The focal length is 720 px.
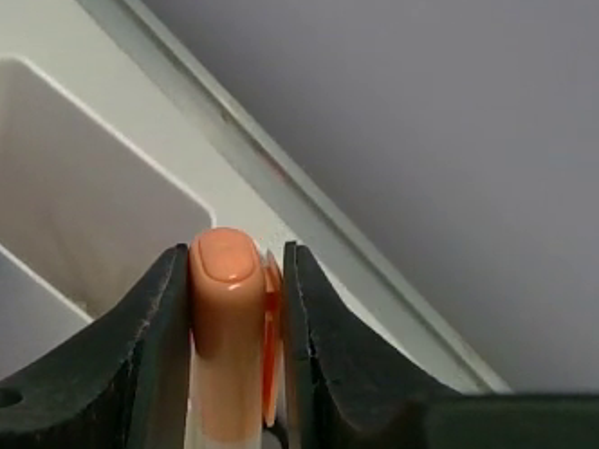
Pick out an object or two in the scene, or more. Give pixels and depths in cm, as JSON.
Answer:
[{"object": "white orange-capped tube", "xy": [224, 294], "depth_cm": 12.9}, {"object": "metal rail", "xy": [134, 42], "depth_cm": 43.5}]

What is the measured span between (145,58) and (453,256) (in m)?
0.227

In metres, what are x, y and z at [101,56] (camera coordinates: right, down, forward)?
(-0.117, -0.099, 0.412)

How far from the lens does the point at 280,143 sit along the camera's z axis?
479 millimetres

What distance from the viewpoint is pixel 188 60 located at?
452mm

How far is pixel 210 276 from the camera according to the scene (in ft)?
0.429

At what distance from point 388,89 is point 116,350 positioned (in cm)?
33.8

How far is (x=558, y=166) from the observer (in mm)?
374

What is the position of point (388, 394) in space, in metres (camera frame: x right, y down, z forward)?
(0.009, 0.018, 0.078)

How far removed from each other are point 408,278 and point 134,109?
208 millimetres

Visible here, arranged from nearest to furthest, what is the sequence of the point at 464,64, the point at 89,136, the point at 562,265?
1. the point at 89,136
2. the point at 464,64
3. the point at 562,265

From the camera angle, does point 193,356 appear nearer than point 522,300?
Yes

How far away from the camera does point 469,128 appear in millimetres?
392

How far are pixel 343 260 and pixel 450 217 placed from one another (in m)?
0.069

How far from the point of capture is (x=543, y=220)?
15.62 inches

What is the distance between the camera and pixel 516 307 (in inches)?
17.32

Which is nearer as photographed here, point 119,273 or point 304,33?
point 119,273

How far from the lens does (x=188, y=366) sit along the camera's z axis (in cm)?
14.4
